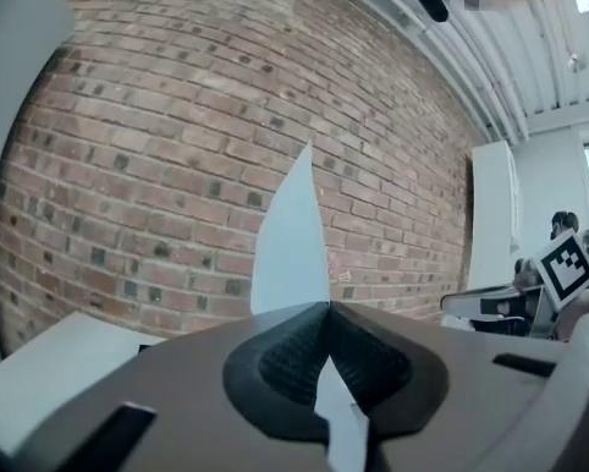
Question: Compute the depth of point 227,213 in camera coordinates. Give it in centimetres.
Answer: 48.4cm

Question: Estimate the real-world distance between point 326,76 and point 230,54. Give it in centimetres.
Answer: 35.7cm

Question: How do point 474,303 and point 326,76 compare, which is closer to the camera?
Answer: point 474,303

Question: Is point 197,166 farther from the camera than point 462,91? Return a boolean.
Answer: false

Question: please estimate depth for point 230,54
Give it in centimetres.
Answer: 42.5cm

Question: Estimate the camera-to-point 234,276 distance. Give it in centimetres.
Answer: 50.2cm

